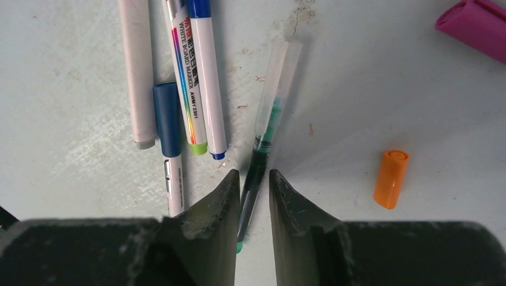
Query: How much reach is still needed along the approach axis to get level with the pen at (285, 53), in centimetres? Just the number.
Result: 2.5
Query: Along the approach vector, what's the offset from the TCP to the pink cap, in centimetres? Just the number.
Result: 1.2
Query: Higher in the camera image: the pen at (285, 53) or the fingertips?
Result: the pen at (285, 53)
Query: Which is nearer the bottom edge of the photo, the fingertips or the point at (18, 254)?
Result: the point at (18, 254)
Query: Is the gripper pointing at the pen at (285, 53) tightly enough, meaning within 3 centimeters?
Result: no
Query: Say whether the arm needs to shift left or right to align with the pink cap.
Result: right
